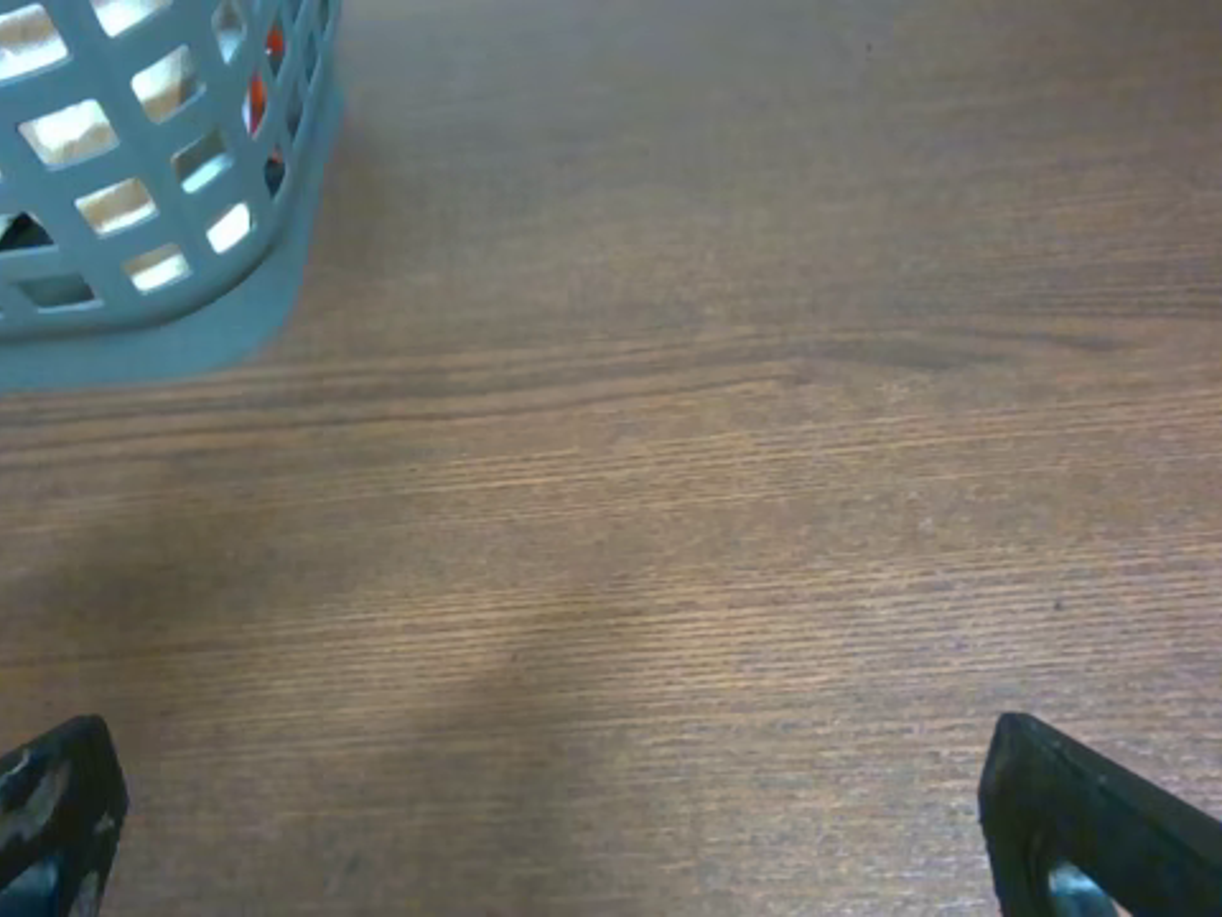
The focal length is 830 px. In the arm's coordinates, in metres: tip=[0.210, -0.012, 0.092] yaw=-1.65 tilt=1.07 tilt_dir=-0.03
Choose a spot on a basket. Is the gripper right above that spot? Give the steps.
Basket: at (54, 296)
Spot straight below the gripper: (607, 901)
Gap right in the image ≈ -0.167 m
Gap up in the image ≈ 0.163 m
Image right, in the arm's axes = (cos(yaw), sin(yaw)) = (cos(-1.65), sin(-1.65)) = (-0.079, -0.997)
Image up, in the arm's axes = (-sin(yaw), cos(yaw)) = (0.997, -0.079)
Move = gap right * image right + gap up * image up = -0.167 * (-0.079, -0.997) + 0.163 * (0.997, -0.079) = (0.176, 0.154) m
Goal = tip + move = (0.210, -0.012) + (0.176, 0.154) = (0.386, 0.142) m
Length of the move = sqrt(0.176^2 + 0.154^2) = 0.234 m
Lined up (within 0.02 m)? 0.234 >= 0.02, so no
